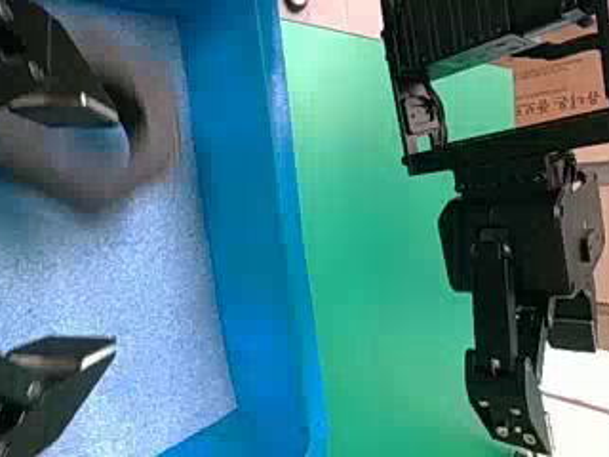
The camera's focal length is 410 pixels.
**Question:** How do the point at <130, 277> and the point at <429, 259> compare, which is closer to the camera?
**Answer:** The point at <130, 277>

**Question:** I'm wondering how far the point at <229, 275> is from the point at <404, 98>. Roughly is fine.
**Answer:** Around 8 in

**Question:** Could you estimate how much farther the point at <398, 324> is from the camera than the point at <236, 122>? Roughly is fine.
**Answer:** Around 10 in

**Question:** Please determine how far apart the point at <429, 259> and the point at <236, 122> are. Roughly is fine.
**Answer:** Around 16 in

